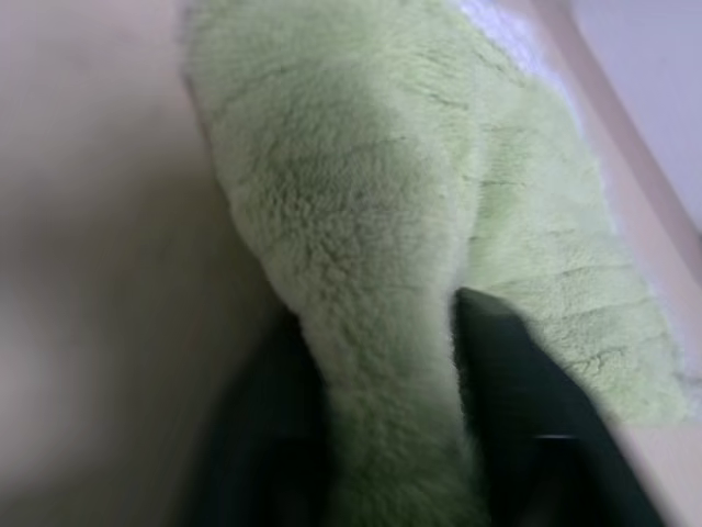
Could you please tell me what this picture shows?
A close-up, slightly blurry view shows a fluffy pale green cloth held between the dark fingers of a gripper, above a pale, pinkish surface.
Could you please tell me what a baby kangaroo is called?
A baby kangaroo is called a joey.
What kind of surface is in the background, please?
A plain, pale pinkish-beige surface.
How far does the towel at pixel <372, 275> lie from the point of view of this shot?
6.9cm
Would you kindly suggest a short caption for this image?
Gripper holding a soft green cloth
